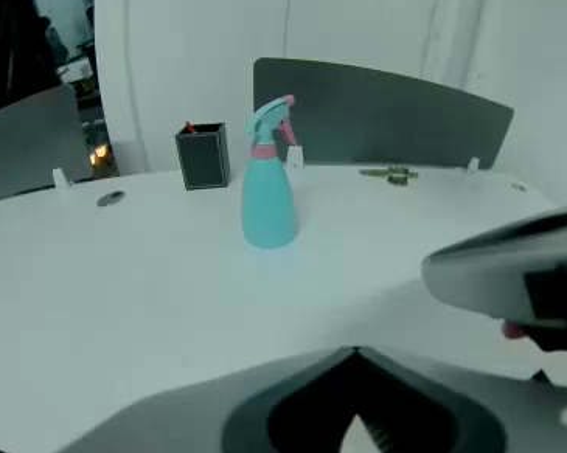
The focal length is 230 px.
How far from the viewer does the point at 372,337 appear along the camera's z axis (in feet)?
0.718

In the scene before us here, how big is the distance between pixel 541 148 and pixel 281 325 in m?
0.892

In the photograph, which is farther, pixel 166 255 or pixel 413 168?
pixel 413 168

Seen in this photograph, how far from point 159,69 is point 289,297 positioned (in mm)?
730

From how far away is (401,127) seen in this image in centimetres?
52.8

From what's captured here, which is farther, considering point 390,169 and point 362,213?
point 390,169

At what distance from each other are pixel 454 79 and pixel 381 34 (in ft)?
1.157

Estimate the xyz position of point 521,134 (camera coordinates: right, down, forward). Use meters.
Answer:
(0.767, -0.327, 0.494)

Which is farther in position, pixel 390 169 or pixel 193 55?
pixel 193 55

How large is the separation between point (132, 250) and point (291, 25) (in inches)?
27.42

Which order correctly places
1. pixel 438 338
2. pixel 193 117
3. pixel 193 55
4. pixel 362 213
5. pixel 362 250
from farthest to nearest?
pixel 193 117 → pixel 193 55 → pixel 362 213 → pixel 362 250 → pixel 438 338

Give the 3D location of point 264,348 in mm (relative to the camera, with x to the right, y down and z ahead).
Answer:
(-23, 120, 222)

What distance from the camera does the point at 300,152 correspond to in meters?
0.555

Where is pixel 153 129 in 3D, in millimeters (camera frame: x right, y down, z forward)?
(-419, -297, 701)

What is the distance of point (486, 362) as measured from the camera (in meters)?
0.166

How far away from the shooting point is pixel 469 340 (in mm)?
192

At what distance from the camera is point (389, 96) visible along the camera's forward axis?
0.477m

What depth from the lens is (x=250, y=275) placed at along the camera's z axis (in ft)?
1.001

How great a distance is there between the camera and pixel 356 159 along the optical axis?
580mm

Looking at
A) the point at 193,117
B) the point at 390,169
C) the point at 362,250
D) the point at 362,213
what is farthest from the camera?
the point at 193,117

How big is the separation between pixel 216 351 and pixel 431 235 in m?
0.373

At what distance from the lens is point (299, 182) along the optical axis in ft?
1.706
